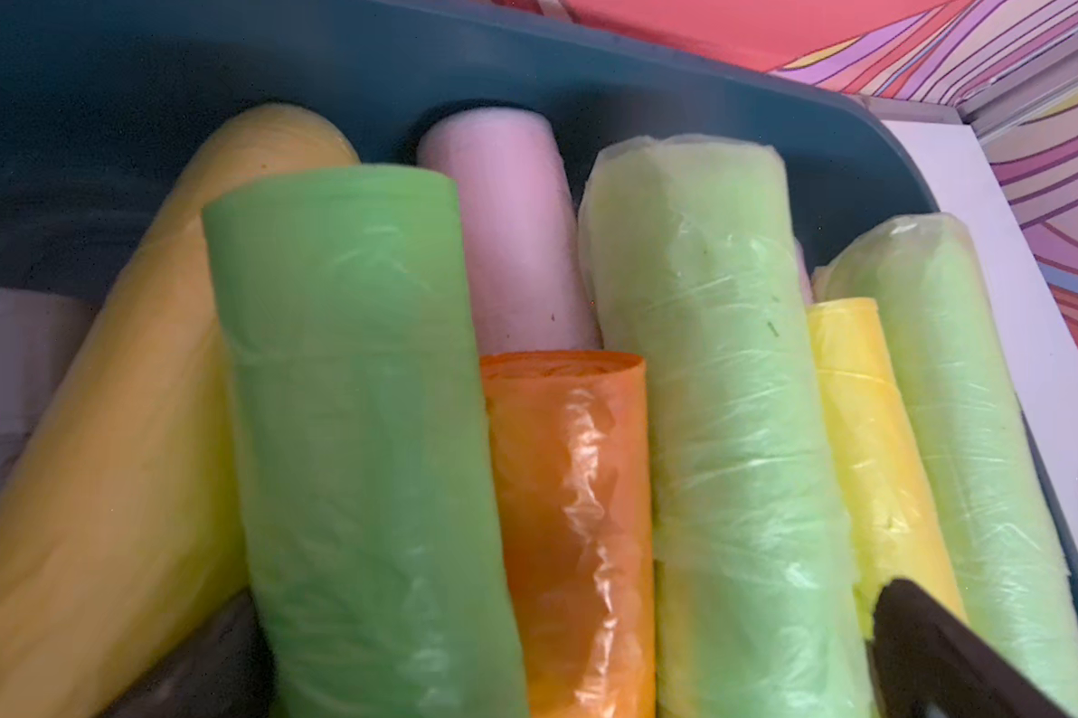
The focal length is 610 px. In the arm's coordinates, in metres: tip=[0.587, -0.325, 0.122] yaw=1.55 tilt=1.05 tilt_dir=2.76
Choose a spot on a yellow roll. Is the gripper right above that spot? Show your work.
Yellow roll: at (104, 561)
Going straight down, the gripper lands at: (531, 621)
Error right in the picture ~ -0.064 m
Error up in the picture ~ 0.007 m
Picture right, in the arm's axes = (cos(yaw), sin(yaw)) = (cos(1.55), sin(1.55)) = (0.021, 1.000)
Picture up, in the arm's axes = (-sin(yaw), cos(yaw)) = (-1.000, 0.021)
Move = error right * picture right + error up * picture up = -0.064 * (0.021, 1.000) + 0.007 * (-1.000, 0.021) = (-0.008, -0.064) m
Goal = tip + move = (0.587, -0.325) + (-0.008, -0.064) = (0.579, -0.389) m
Length of the move = sqrt((-0.008)**2 + (-0.064)**2) = 0.064 m
Lined up (within 0.02 m)? 0.064 >= 0.02, so no
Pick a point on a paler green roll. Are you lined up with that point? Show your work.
Paler green roll: at (912, 262)
Going straight down, the gripper lands at: (531, 621)
Error right in the picture ~ 0.139 m
Error up in the picture ~ 0.100 m
Picture right, in the arm's axes = (cos(yaw), sin(yaw)) = (cos(1.55), sin(1.55)) = (0.021, 1.000)
Picture up, in the arm's axes = (-sin(yaw), cos(yaw)) = (-1.000, 0.021)
Move = error right * picture right + error up * picture up = 0.139 * (0.021, 1.000) + 0.100 * (-1.000, 0.021) = (-0.097, 0.141) m
Goal = tip + move = (0.587, -0.325) + (-0.097, 0.141) = (0.490, -0.184) m
Length of the move = sqrt((-0.097)**2 + 0.141**2) = 0.171 m
Lined up (within 0.02 m)? 0.171 >= 0.02, so no
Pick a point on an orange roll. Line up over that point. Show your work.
Orange roll: at (568, 417)
Going straight down, the gripper lands at: (531, 621)
Error right in the picture ~ 0.005 m
Error up in the picture ~ 0.033 m
Picture right, in the arm's axes = (cos(yaw), sin(yaw)) = (cos(1.55), sin(1.55)) = (0.021, 1.000)
Picture up, in the arm's axes = (-sin(yaw), cos(yaw)) = (-1.000, 0.021)
Move = error right * picture right + error up * picture up = 0.005 * (0.021, 1.000) + 0.033 * (-1.000, 0.021) = (-0.033, 0.006) m
Goal = tip + move = (0.587, -0.325) + (-0.033, 0.006) = (0.554, -0.319) m
Length of the move = sqrt((-0.033)**2 + 0.006**2) = 0.034 m
Lined up before moving (within 0.02 m)? 0.034 >= 0.02, so no
